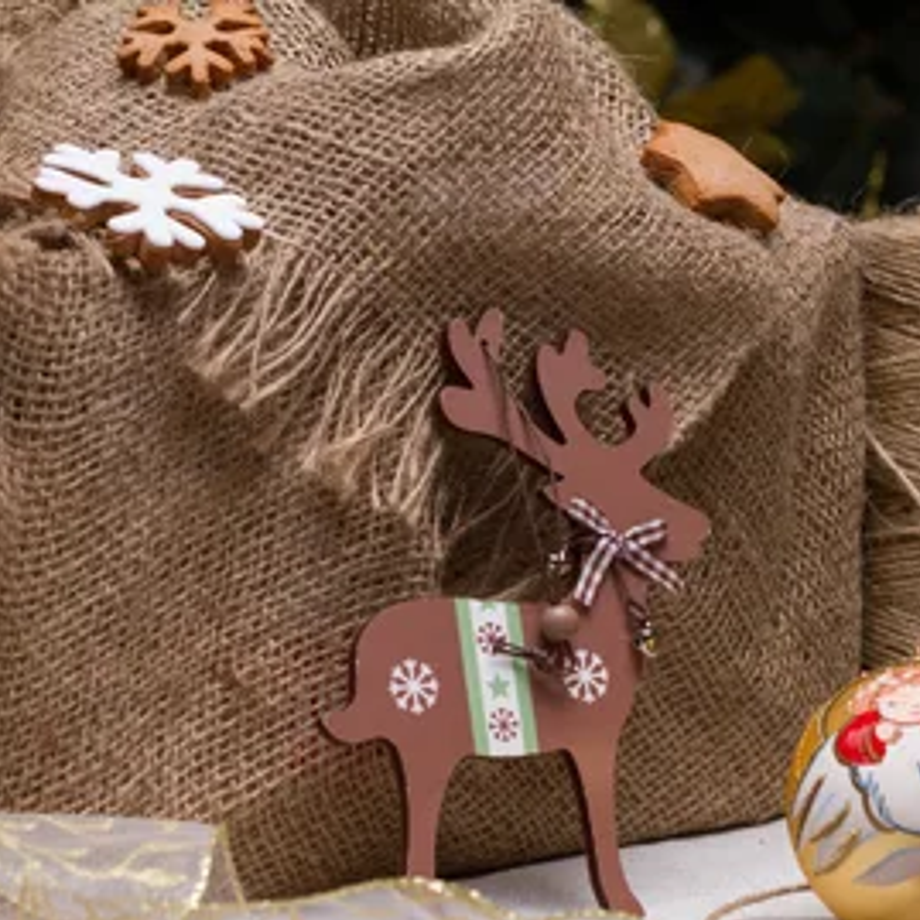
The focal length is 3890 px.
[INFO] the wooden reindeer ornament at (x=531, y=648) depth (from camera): 110 centimeters.
